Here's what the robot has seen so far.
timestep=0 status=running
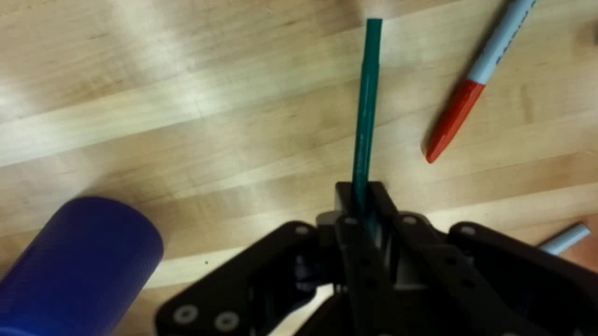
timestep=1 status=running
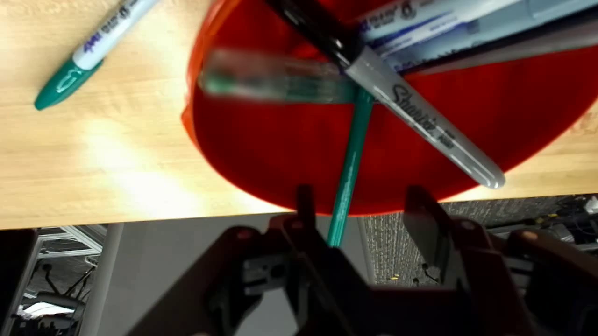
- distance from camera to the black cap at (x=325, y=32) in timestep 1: 10.1 cm
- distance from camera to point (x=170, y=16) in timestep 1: 17.1 cm
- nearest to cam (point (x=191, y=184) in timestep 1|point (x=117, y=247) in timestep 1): point (x=191, y=184) in timestep 1
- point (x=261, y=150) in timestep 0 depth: 21.6 cm
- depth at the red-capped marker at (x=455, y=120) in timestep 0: 18.9 cm
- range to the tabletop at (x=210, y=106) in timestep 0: 20.3 cm
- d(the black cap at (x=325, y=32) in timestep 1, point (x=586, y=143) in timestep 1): 29.7 cm
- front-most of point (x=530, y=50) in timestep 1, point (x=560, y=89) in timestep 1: point (x=530, y=50) in timestep 1
